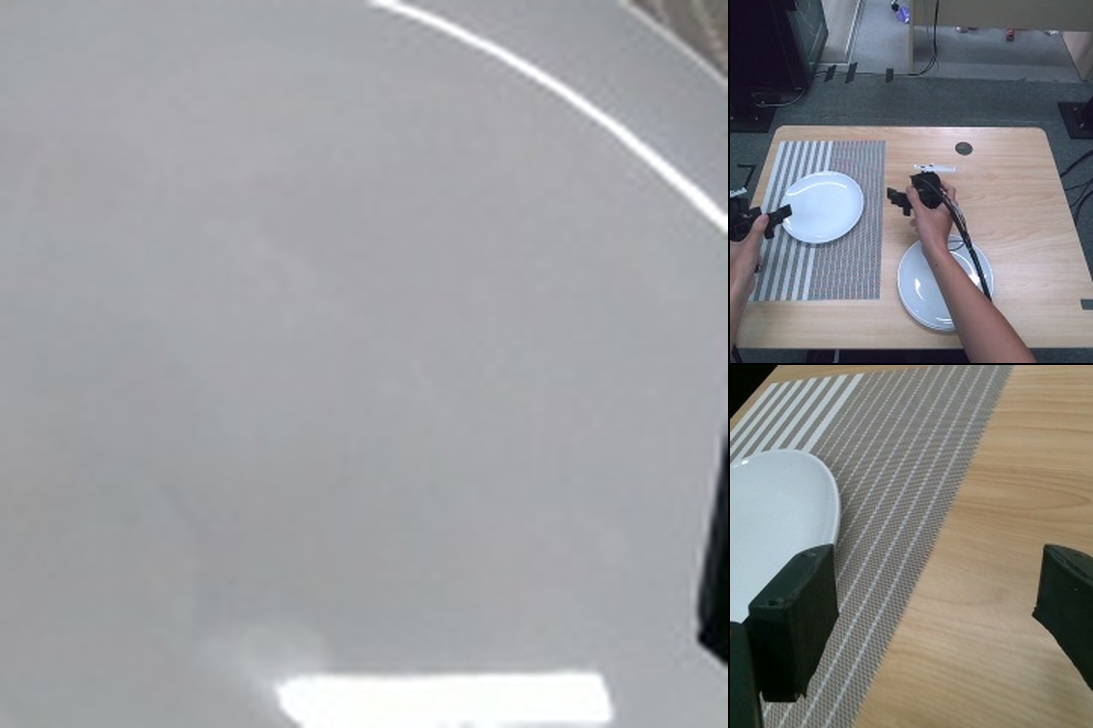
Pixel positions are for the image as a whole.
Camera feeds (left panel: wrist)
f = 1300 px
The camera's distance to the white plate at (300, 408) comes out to twenty centimetres.
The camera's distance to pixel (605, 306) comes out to twenty-five centimetres.
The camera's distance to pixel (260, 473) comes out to nineteen centimetres.
